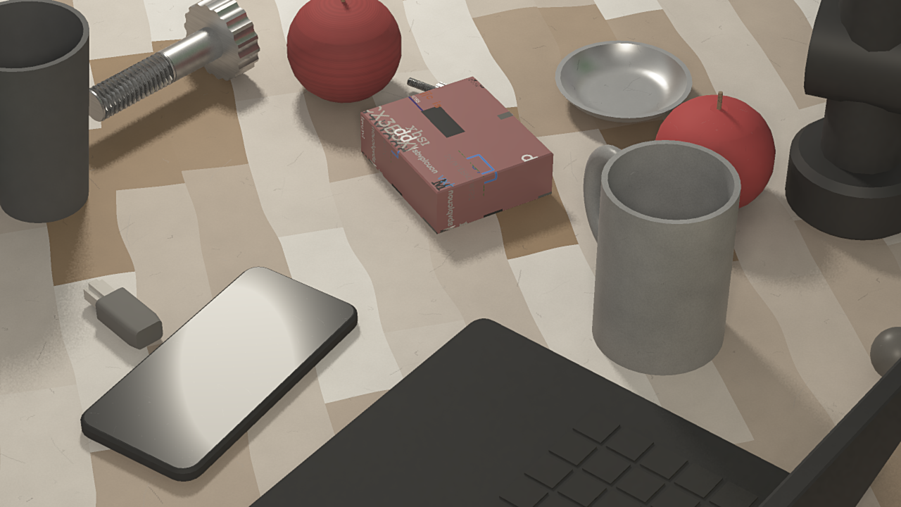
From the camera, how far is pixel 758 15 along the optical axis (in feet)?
4.358

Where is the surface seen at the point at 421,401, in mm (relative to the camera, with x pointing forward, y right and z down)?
(1041, -14, 70)

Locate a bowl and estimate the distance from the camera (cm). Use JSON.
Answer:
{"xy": [623, 80], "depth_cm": 126.6}

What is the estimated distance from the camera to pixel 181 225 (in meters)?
1.164

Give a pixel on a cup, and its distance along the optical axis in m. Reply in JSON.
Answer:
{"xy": [43, 110], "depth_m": 1.113}

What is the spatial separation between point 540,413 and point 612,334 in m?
0.064

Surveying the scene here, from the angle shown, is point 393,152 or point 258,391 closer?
point 258,391

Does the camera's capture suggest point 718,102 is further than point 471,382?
Yes

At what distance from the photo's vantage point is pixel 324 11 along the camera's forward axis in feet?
4.003

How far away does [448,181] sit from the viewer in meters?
1.149

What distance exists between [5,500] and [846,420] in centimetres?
42.1

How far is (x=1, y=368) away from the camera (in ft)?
3.527

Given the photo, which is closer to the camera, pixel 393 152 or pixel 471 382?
pixel 471 382

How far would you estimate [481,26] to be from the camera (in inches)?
51.85

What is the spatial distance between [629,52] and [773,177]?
12.9cm

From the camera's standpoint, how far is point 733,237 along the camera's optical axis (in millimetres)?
1046

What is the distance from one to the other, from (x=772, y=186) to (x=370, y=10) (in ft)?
0.799

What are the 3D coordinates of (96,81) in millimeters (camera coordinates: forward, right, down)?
(1269, -205, -100)

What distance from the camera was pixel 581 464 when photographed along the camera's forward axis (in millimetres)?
1009
